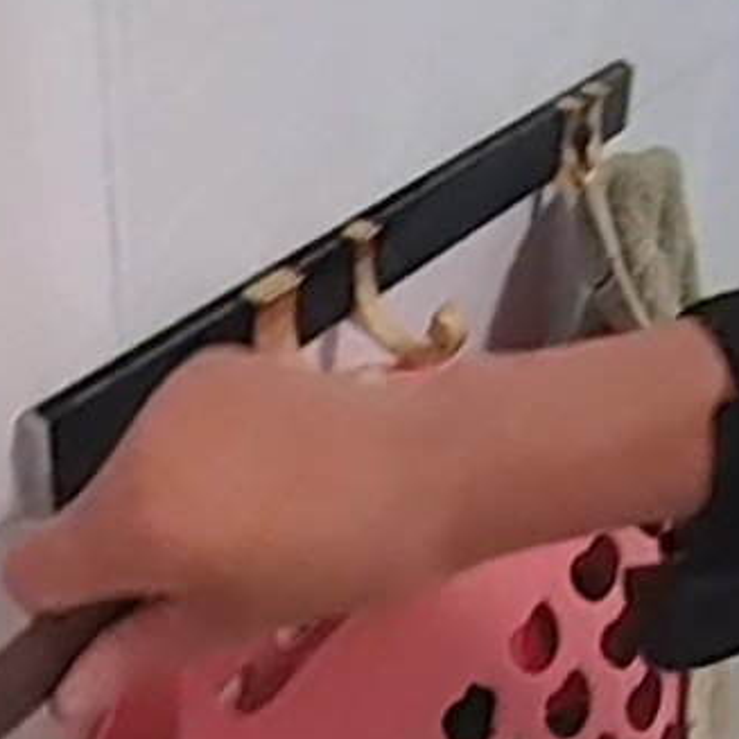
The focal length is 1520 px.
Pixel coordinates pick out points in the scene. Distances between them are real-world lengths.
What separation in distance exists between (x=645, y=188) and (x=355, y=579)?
0.973 ft

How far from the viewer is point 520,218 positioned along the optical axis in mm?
658

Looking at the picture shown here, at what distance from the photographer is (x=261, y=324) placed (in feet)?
1.664

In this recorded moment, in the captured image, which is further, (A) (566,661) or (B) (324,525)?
(A) (566,661)

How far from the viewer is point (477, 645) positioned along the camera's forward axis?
56.1cm

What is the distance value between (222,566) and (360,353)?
180 mm

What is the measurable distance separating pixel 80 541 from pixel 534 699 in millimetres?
231

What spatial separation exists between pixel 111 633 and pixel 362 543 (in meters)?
0.069

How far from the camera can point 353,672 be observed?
0.522 meters

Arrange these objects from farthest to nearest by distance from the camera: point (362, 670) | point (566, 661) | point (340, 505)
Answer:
point (566, 661), point (362, 670), point (340, 505)

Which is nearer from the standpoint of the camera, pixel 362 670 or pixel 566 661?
pixel 362 670

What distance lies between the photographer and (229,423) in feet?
1.325

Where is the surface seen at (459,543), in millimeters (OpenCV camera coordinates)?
(24, 46, 402)

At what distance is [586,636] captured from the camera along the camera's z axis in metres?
0.576

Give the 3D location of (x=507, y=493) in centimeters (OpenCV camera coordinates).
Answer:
(3.6, 3.3, 40.0)

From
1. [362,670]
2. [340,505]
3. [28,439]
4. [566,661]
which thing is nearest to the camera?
[340,505]

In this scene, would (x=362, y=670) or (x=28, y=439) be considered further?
(x=362, y=670)

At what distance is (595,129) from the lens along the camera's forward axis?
65.5 centimetres

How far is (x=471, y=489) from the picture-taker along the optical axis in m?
0.398

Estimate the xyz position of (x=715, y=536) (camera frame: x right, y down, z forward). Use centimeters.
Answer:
(9.5, 4.6, 41.5)

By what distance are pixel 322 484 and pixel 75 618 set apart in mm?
71

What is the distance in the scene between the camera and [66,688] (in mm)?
410

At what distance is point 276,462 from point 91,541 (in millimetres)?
51
